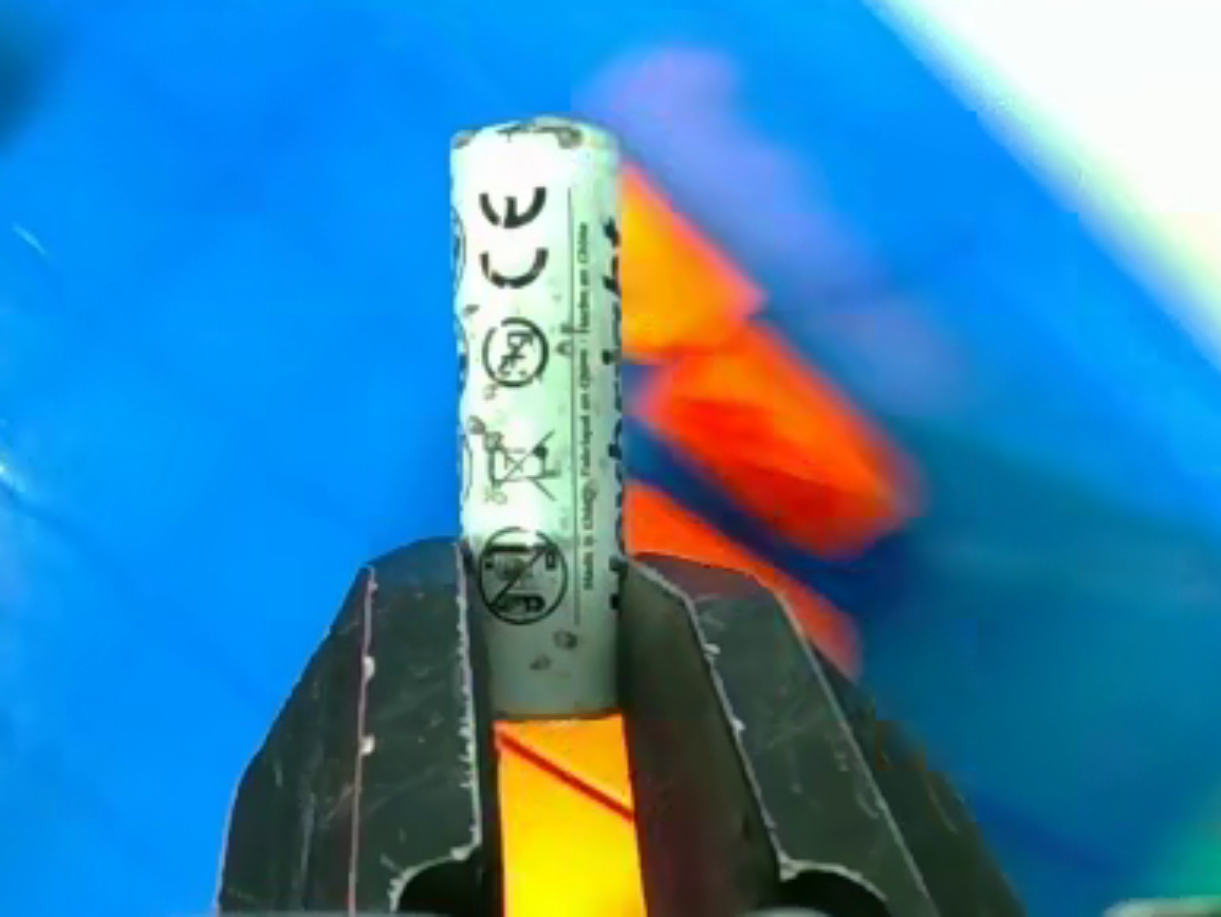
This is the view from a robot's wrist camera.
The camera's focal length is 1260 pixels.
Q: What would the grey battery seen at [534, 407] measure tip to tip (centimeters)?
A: It's 5.0 centimeters long.
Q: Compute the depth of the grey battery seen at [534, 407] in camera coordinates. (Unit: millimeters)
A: I'd say 105 millimeters.
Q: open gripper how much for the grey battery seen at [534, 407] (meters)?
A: About 0.014 meters, judging by the image.
